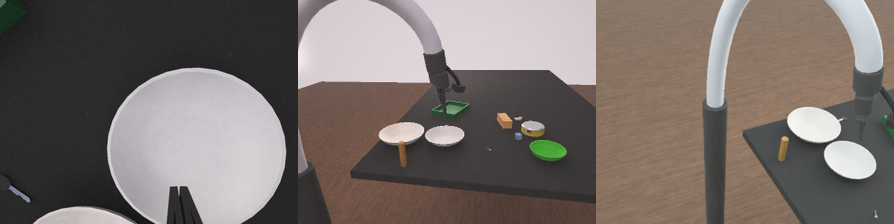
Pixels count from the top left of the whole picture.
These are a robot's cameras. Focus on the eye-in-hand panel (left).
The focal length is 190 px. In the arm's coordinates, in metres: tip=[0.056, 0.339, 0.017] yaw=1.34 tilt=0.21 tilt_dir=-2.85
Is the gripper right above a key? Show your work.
Key: at (9, 185)
Where the gripper would land: (176, 134)
Error right in the picture ≈ -0.201 m
Error up in the picture ≈ -0.068 m
Picture right, in the arm's axes = (cos(yaw), sin(yaw)) = (cos(1.34), sin(1.34)) = (0.229, 0.973)
Picture up, in the arm's axes = (-sin(yaw), cos(yaw)) = (-0.973, 0.229)
Move = error right * picture right + error up * picture up = -0.201 * (0.229, 0.973) + (-0.068) * (-0.973, 0.229) = (0.020, -0.211) m
Target = tip + move = (0.056, 0.339) + (0.020, -0.211) = (0.076, 0.128) m
Distance to move = sqrt(0.020^2 + (-0.211)^2) = 0.212 m
Lined up (within 0.02 m)? 0.212 >= 0.02, so no
